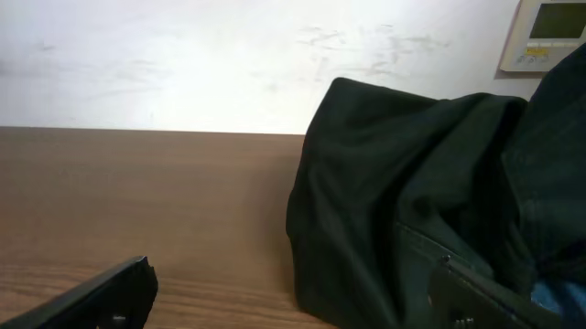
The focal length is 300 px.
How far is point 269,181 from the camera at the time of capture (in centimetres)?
46.2

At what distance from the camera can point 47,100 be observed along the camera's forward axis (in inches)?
25.07

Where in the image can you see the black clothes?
(402, 183)

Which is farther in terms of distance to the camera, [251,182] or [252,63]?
[252,63]

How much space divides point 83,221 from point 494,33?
2.325ft

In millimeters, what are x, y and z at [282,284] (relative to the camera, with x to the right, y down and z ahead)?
(-8, 119, 291)

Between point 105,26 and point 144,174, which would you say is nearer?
point 144,174

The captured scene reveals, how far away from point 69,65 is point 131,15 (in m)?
0.180

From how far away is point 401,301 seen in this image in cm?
18.9

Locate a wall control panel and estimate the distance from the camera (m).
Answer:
(545, 37), 0.504 m

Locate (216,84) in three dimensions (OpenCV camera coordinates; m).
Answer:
(-0.148, -0.159, 0.594)

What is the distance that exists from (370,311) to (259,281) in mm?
129

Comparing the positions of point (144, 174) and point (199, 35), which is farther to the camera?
point (199, 35)

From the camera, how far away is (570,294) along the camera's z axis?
197 millimetres

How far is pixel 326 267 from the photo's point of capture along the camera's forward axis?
0.225 metres

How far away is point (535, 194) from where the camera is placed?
192mm

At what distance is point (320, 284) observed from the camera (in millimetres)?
234

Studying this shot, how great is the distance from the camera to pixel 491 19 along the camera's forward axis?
0.508 meters

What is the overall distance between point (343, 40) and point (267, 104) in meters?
0.189
